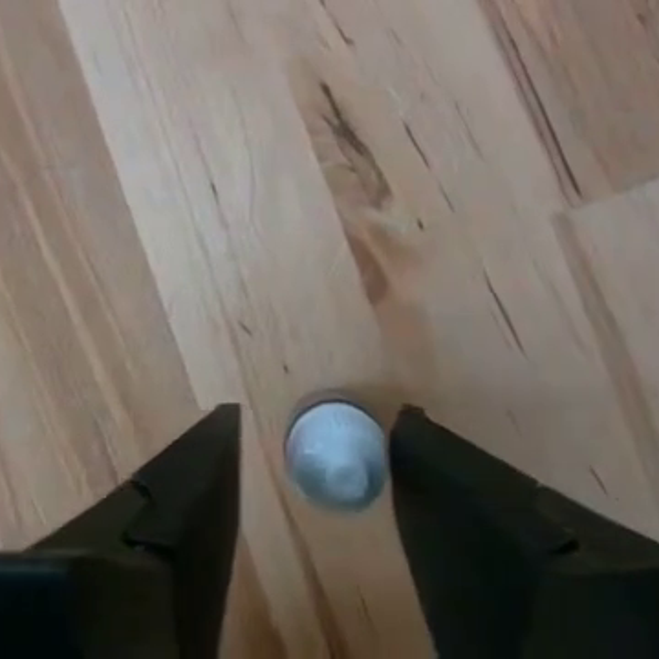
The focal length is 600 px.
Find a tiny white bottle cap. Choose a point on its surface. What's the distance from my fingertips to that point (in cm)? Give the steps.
Where the fingertips would meet: pixel (326, 438), depth ≈ 11.0 cm
Tiny white bottle cap: pixel (334, 449), depth ≈ 10.4 cm
Forward = object depth − fingertip depth = 10.4 − 11.0 = -0.6 cm
Right of the fingertips ≈ 0.1 cm
Down from the fingertips ≈ 0.1 cm
Distance = √(forward² + right² + down²) = √((-0.6)² + 0.1² + 0.1²) = 0.6 cm
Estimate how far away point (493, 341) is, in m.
0.132
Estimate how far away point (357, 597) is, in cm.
13.3
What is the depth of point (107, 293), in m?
0.136
